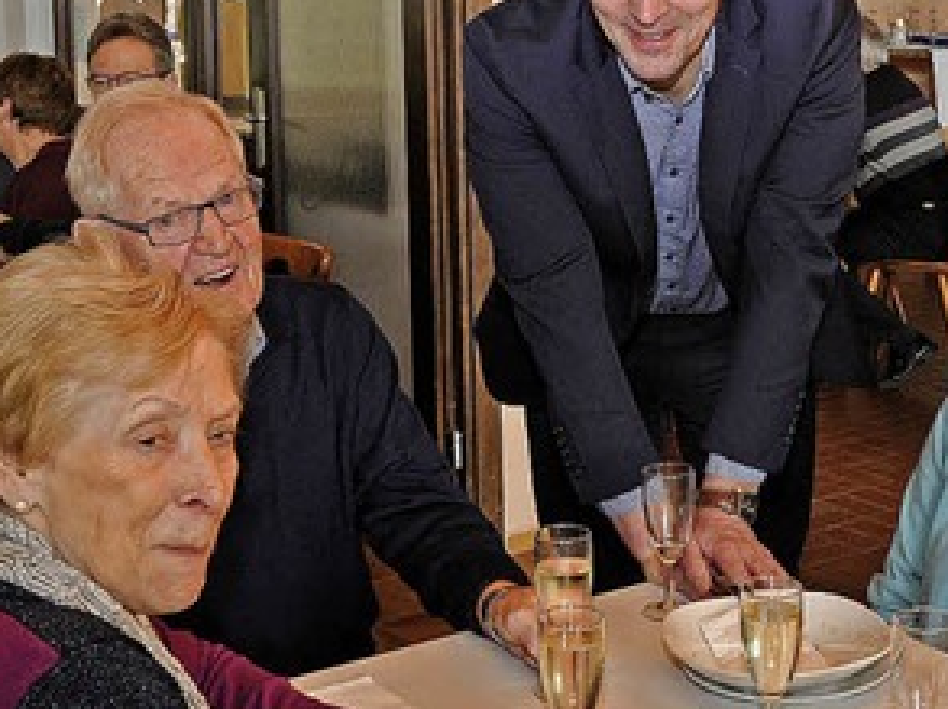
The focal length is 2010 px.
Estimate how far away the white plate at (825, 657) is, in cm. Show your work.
Endpoints: (667, 654), (890, 642)
Actual size ≈ 24.1 cm
Size in pixels = √((890 − 667)² + (654 − 642)²) = 223 px
Distance from the camera = focal length × actual size ÷ size in pixels = 2010 × 24.1 ÷ 223 = 217.2 cm
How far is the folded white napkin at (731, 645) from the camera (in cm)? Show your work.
Endpoints: (705, 646), (821, 651)
Actual size ≈ 12.5 cm
Size in pixels = √((821 − 705)² + (651 − 646)²) = 116 px
Distance from the camera = focal length × actual size ÷ size in pixels = 2010 × 12.5 ÷ 116 = 216.6 cm
